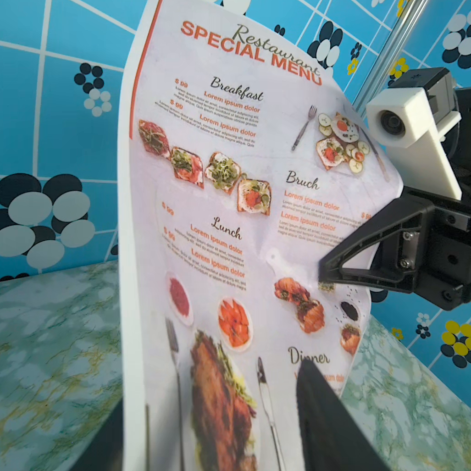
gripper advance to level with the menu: 13.5 cm.
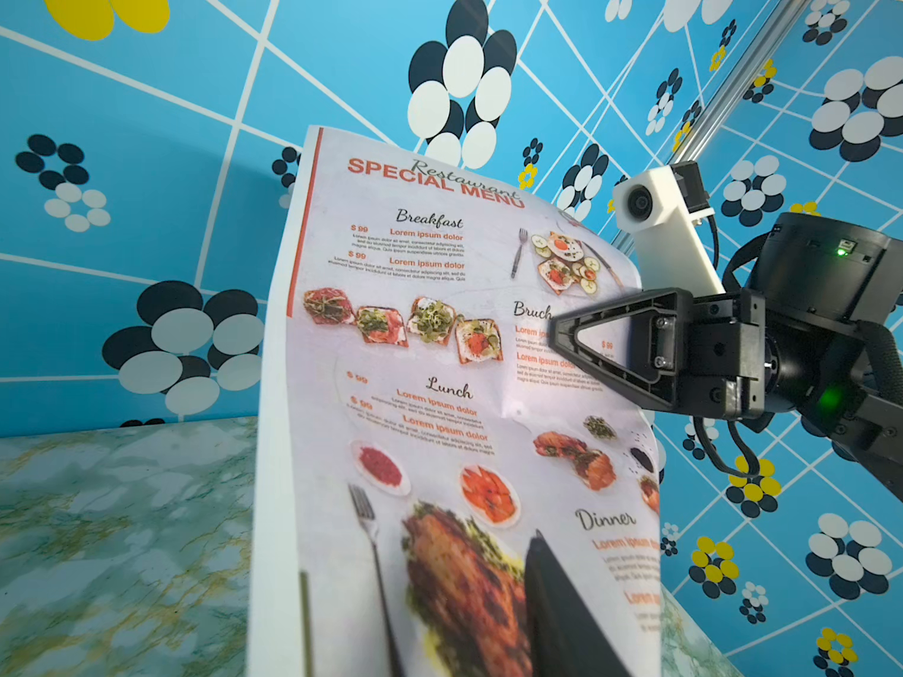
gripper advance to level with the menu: 6.4 cm.
